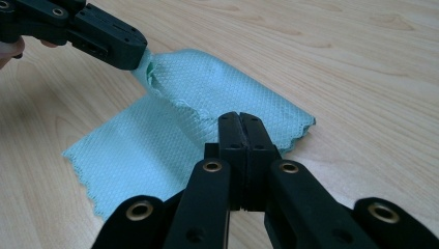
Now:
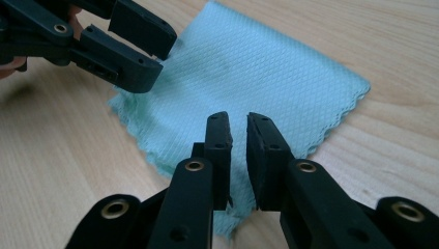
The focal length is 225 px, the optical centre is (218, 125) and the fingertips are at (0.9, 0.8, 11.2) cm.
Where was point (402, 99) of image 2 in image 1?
[321, 155]
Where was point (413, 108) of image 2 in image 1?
[329, 165]
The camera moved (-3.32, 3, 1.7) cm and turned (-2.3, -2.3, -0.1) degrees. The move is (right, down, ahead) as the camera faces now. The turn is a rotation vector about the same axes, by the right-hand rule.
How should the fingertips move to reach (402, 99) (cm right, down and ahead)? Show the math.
Match in image 1: (321, 155)
Lens distortion: small
With the camera's turn undone = (321, 155) rotated by (2.3, 2.3, 0.1) degrees = (332, 147)
Shift in x = 332 - 402 = -70 px
Pixels from centre = 332 - 218 = 114 px
Depth = (focal length · move right - pixels from centre · move ahead) / shift = (225 · (-3.32) - 114 · 1.7) / (-70) = (-747 - 193.8) / (-70) = -940.8 / (-70) = 13.4 cm
Right of the camera ≈ 11.1 cm
Down from the camera ≈ -1.6 cm
From the fingertips = (right, down, depth) - fingertips = (11.1, -1.6, 13.4) - (0.9, 0.8, 11.2) = (10.2, -2.4, 2.2) cm
Would the fingertips close on that exact spot? no
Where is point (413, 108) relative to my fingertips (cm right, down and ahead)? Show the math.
Match in image 1: (329, 165)
Lens distortion: small
With the camera's turn undone = (329, 165) rotated by (2.3, 2.3, 0.1) degrees = (340, 157)
Shift in x = 340 - 413 = -73 px
Pixels from centre = 340 - 218 = 122 px
Depth = (focal length · move right - pixels from centre · move ahead) / shift = (225 · (-3.32) - 122 · 1.7) / (-73) = (-747 - 207.4) / (-73) = -954.4 / (-73) = 13.1 cm
Right of the camera = (x - centre x) · depth / focal length = (413 - 218) · 13.1 / 225 = 11.4 cm
Down from the camera = (y - centre y) · depth / focal length = (108 - 125) · 13.1 / 225 = -1.0 cm
From the fingertips = (right, down, depth) - fingertips = (11.4, -1.0, 13.1) - (0.9, 0.8, 11.2) = (10.5, -1.8, 1.9) cm
Would the fingertips close on that exact spot? no
